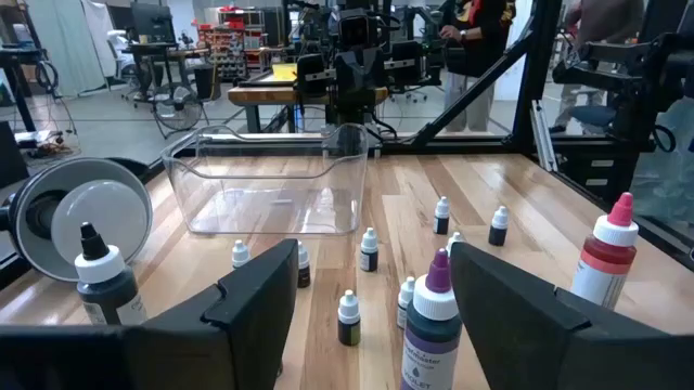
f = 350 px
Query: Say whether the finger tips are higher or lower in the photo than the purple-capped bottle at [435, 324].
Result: higher
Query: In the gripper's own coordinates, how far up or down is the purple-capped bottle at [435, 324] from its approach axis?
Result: 6.8 centimeters down
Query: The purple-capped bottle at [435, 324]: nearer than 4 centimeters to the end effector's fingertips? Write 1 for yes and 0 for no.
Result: 0
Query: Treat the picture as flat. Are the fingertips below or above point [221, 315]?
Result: above
